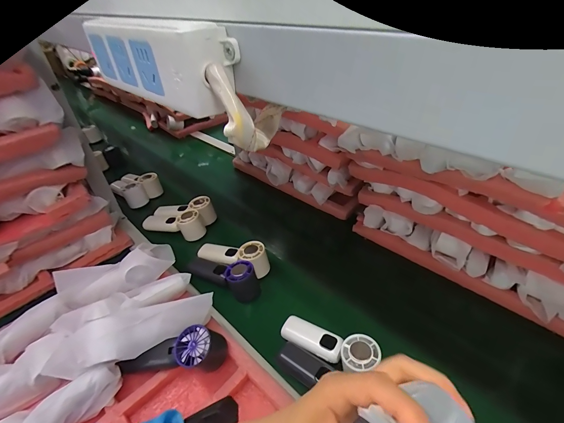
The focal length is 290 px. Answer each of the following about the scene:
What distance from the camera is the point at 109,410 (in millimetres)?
368

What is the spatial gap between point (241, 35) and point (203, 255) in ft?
1.634

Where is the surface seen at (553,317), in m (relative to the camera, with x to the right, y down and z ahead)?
(0.422, 0.164, 0.445)

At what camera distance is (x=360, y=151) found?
0.554 metres

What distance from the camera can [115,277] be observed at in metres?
0.502

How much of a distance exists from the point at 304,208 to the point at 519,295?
1.690ft

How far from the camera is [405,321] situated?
2.289 feet

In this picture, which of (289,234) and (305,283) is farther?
(289,234)

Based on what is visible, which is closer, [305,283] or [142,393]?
[142,393]

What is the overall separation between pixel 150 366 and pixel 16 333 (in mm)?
210

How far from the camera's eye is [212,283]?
538 mm

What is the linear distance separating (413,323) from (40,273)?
81.1 cm

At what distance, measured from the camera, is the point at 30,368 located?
383 millimetres

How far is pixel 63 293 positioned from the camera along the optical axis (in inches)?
18.41

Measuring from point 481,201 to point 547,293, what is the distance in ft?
0.577

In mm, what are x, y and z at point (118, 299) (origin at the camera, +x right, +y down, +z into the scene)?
(-263, 142, 463)

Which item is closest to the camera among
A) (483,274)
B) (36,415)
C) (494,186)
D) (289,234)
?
(36,415)

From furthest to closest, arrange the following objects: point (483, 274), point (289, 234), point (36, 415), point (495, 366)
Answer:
point (289, 234) → point (495, 366) → point (483, 274) → point (36, 415)

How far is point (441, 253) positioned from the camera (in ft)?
1.798

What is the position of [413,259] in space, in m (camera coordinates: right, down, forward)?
(0.271, 0.098, 0.587)

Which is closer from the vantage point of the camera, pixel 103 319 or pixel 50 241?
pixel 103 319

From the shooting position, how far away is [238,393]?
15.46 inches

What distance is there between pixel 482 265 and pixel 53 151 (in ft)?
2.559
